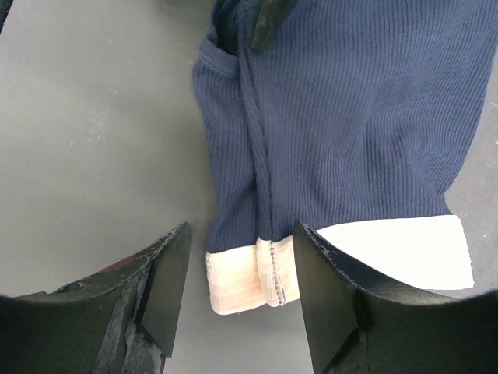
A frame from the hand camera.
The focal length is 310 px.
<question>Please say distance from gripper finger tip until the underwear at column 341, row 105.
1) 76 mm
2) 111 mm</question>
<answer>1) 76 mm</answer>
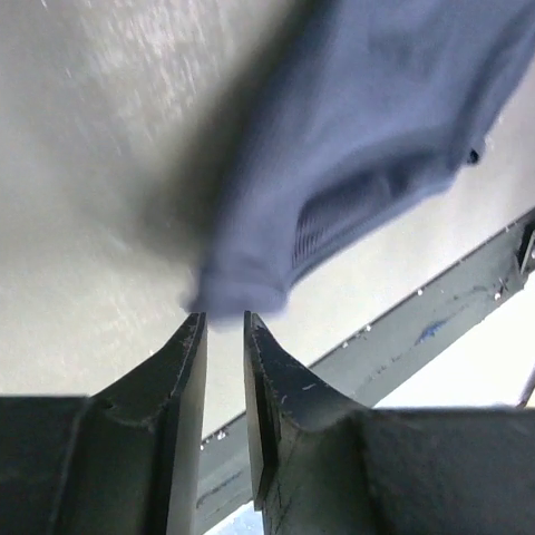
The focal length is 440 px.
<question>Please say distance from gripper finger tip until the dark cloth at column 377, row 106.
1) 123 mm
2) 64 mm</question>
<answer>1) 123 mm</answer>
